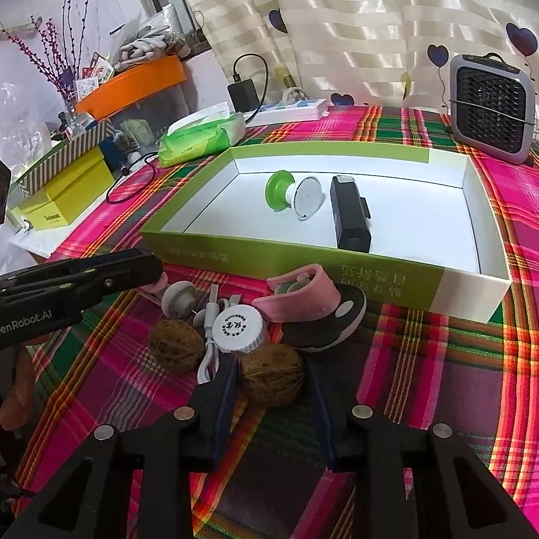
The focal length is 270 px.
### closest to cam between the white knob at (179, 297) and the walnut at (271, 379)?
the walnut

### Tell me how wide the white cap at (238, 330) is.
about 0.03 m

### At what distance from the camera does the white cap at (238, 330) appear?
about 0.13 m

